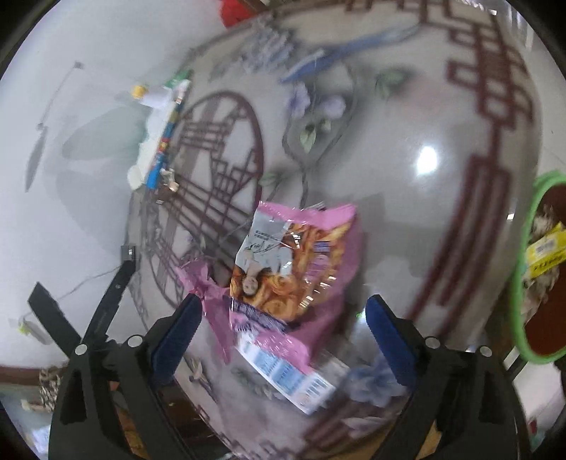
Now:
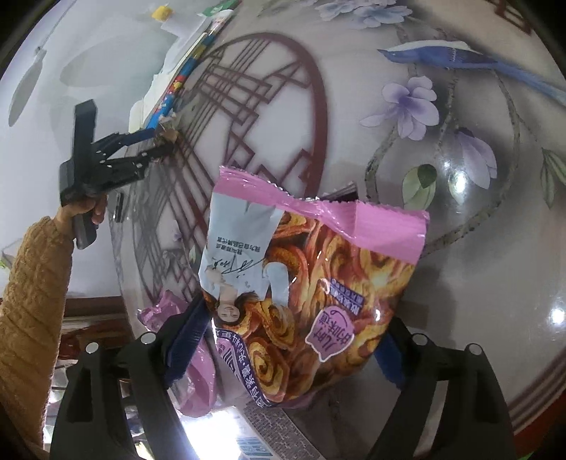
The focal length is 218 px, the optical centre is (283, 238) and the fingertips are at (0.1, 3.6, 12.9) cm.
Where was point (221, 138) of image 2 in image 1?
[207, 164]
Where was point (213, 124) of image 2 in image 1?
[199, 159]
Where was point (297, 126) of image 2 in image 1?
[246, 140]
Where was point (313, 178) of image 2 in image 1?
[260, 160]
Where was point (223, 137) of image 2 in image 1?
[208, 164]
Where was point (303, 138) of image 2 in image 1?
[250, 144]
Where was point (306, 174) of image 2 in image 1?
[256, 159]
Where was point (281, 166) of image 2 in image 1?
[243, 162]
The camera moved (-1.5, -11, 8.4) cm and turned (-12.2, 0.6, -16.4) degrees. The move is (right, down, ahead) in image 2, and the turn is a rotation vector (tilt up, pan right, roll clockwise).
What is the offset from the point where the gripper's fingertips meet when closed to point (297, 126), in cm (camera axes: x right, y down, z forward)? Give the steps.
In image 1: (246, 140)
Lens distortion: too large to triangulate
Estimated depth ≈ 14.6 cm
Right of the camera ≈ 1.0 cm
Down from the camera ≈ -8.3 cm
From the fingertips = (right, down, depth) − fingertips = (1.0, -8.3, 14.6) − (0.1, 3.6, 12.9) = (0.9, -11.9, 1.7) cm
Is that point where the fingertips would close? no
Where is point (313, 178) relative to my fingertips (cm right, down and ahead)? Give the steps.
In image 1: (260, 160)
Lens distortion: too large to triangulate
Estimated depth ≈ 13.8 cm
Right of the camera ≈ 2.0 cm
Down from the camera ≈ -4.0 cm
From the fingertips = (right, down, depth) − fingertips = (2.0, -4.0, 13.8) − (0.1, 3.6, 12.9) = (1.9, -7.6, 0.9) cm
Is that point where the fingertips would close? no
